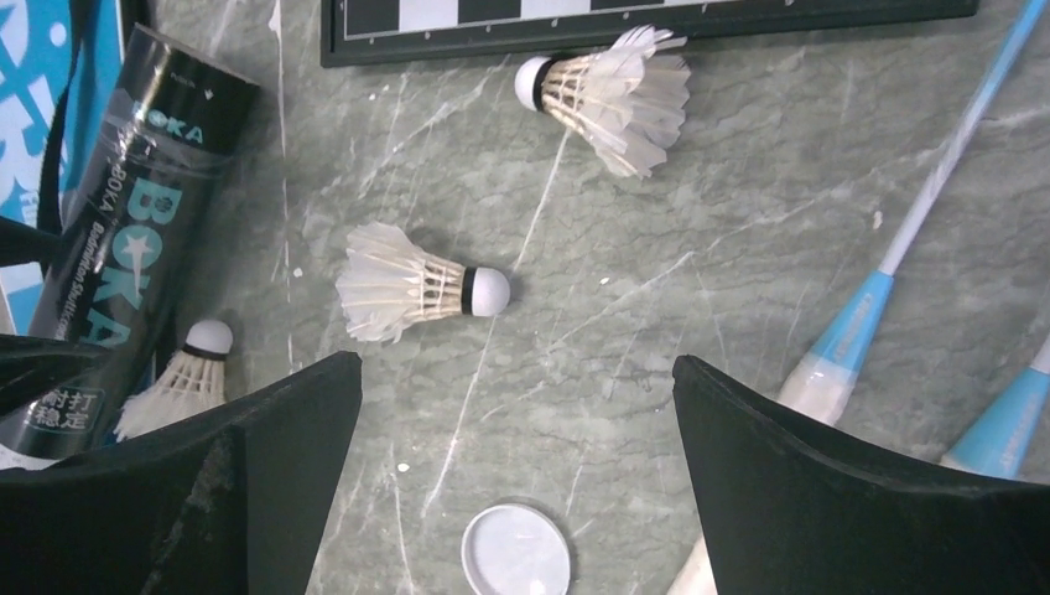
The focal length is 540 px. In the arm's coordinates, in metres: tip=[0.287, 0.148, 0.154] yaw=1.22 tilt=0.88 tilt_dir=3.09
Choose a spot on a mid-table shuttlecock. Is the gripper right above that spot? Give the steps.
Mid-table shuttlecock: at (403, 288)
Going straight down, the gripper lands at: (618, 318)
Offset right in the picture ≈ -0.106 m
Offset up in the picture ≈ 0.016 m
Picture right, in the arm's axes = (cos(yaw), sin(yaw)) = (cos(1.22), sin(1.22)) = (0.344, 0.939)
Picture up, in the arm's axes = (-sin(yaw), cos(yaw)) = (-0.939, 0.344)
Move = offset right * picture right + offset up * picture up = -0.106 * (0.344, 0.939) + 0.016 * (-0.939, 0.344) = (-0.051, -0.094) m
Target = tip + move = (0.287, 0.148) + (-0.051, -0.094) = (0.236, 0.054) m
Distance to move = sqrt((-0.051)^2 + (-0.094)^2) = 0.107 m
Lined up (within 0.02 m)? 0.107 >= 0.02, so no
